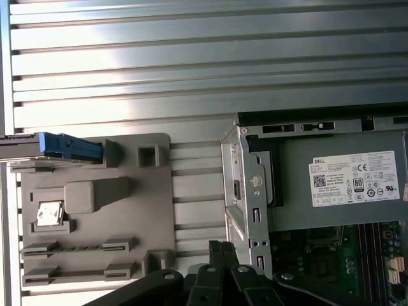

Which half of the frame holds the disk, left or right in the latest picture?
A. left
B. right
A.
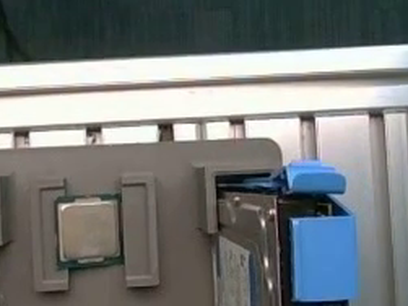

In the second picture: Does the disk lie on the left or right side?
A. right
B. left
A.
